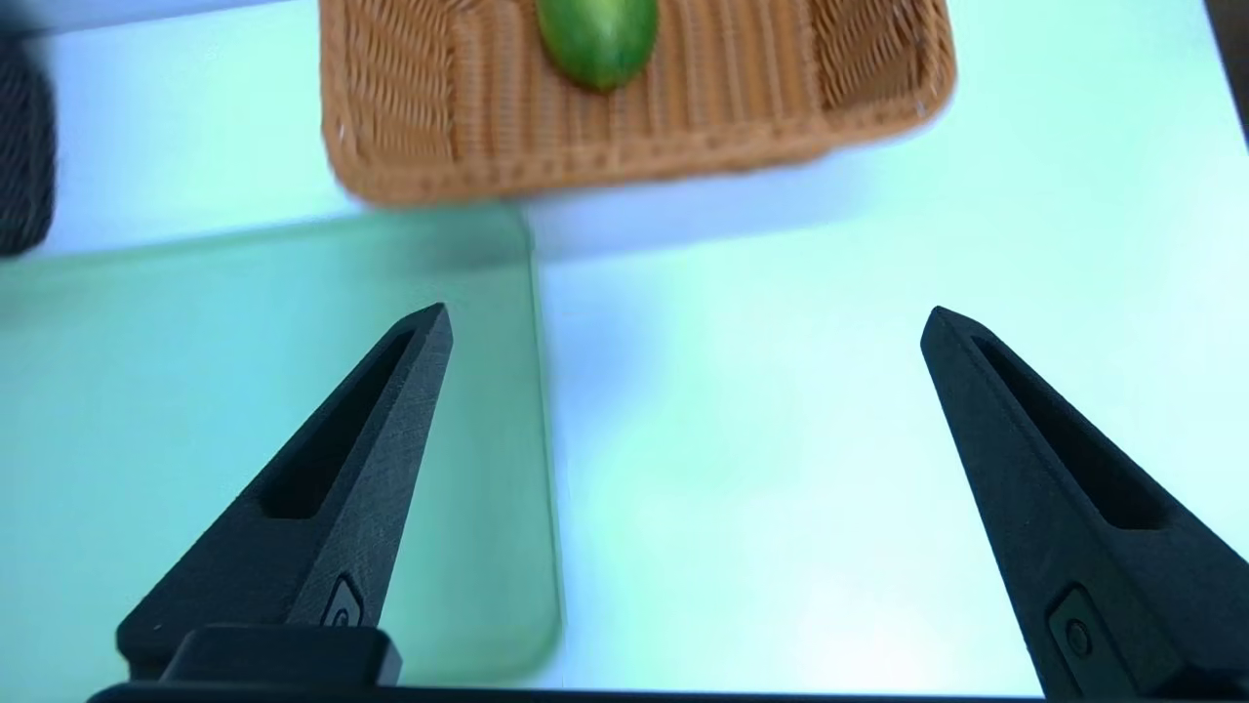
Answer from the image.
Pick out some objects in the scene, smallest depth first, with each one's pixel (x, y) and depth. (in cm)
1. green vegetable: [600, 45]; 35.7 cm
2. brown wicker basket: [423, 101]; 36.9 cm
3. green cutting board: [141, 391]; 37.8 cm

